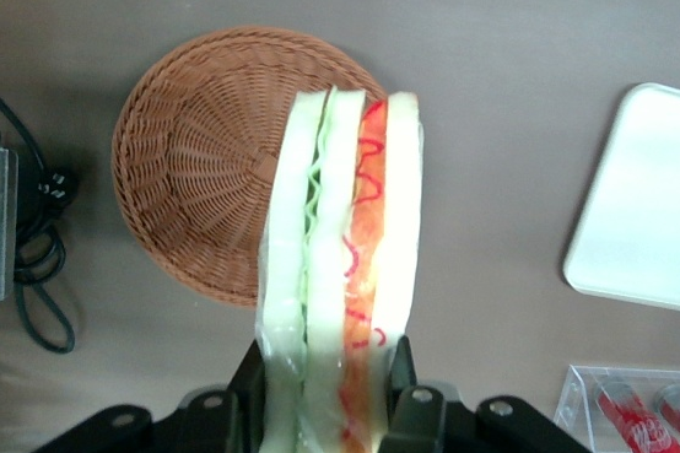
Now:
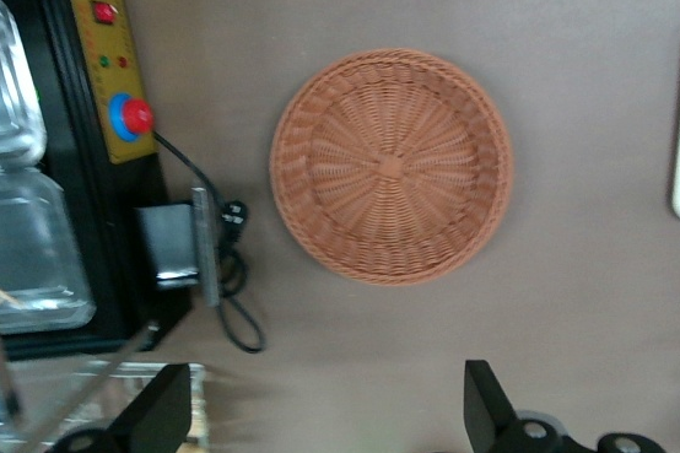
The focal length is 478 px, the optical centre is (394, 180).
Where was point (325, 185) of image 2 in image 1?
[185, 174]
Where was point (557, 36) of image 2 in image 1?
[491, 65]
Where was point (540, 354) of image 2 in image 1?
hidden
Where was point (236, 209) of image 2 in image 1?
[59, 179]
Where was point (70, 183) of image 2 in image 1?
out of view
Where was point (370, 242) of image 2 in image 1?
[228, 250]
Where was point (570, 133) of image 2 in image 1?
[479, 173]
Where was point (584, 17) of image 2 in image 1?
[523, 52]
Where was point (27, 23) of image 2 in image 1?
out of view
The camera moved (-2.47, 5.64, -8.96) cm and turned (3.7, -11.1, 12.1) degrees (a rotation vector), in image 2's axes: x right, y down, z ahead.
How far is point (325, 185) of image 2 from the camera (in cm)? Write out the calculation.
Same point in image 1: (185, 174)
Lens distortion: small
Without the rotation = (185, 174) rotated by (-3.7, 11.1, -12.1) degrees = (293, 236)
Disparity in y = 236 - 185 = 51 px
Pixels from centre = 236 - 180 = 56 px
Depth = (focal length * move down - pixels from centre * move ahead) / disparity = (478 * 5.64 - 56 * (-8.96)) / 51 = (2695.92 - (-501.76)) / 51 = 3197.68 / 51 = 62.7 cm
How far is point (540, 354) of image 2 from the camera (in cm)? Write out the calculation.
Same point in image 1: hidden, so can't triangulate
Depth by eye: about 68.3 cm
